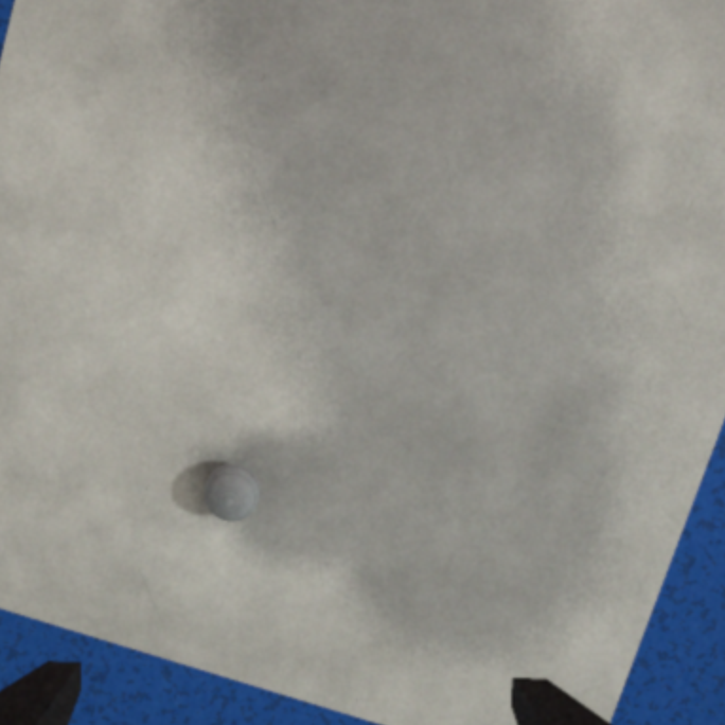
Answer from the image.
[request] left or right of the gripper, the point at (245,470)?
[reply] left
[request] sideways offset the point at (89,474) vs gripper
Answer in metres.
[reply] 0.101 to the left
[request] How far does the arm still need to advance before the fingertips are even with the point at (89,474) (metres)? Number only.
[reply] 0.217
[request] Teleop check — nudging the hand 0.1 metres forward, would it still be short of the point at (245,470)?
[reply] Yes.
